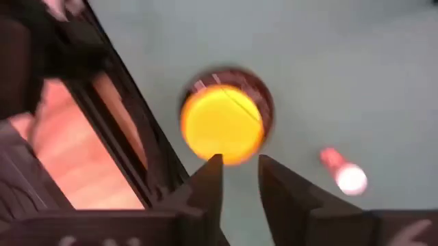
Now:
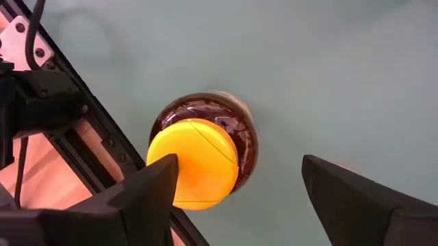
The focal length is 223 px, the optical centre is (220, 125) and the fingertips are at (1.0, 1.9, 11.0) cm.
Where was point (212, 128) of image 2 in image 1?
[242, 95]
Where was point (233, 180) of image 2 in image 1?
[259, 140]
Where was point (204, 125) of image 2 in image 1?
[236, 92]
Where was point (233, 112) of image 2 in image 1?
[256, 87]
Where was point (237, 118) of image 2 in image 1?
[259, 92]
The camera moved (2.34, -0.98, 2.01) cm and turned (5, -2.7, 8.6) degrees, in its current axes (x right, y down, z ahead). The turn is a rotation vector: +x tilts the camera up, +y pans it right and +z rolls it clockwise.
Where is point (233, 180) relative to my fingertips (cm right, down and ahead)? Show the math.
Match in image 1: (259, 140)
Lens distortion: small
Without the rotation = (259, 140) rotated by (-5, 2.7, -8.6) degrees = (274, 153)
Disparity in x = 274 - 233 = 41 px
Pixels from centre = 274 - 220 = 54 px
Depth = (focal length * move right - pixels from centre * move ahead) / disparity = (223 * 2.34 - 54 * 2.01) / 41 = (521.82 - 108.54) / 41 = 413.28 / 41 = 10.1 cm
Right of the camera = (x - centre x) * depth / focal length = (233 - 220) * 10.1 / 223 = 0.6 cm
Down from the camera = (y - centre y) * depth / focal length = (180 - 125) * 10.1 / 223 = 2.5 cm
From the fingertips = (right, down, depth) - fingertips = (0.6, 2.5, 10.1) - (1.0, 1.9, 11.0) = (-0.4, 0.6, -0.9) cm
Is that point where the fingertips would close? yes
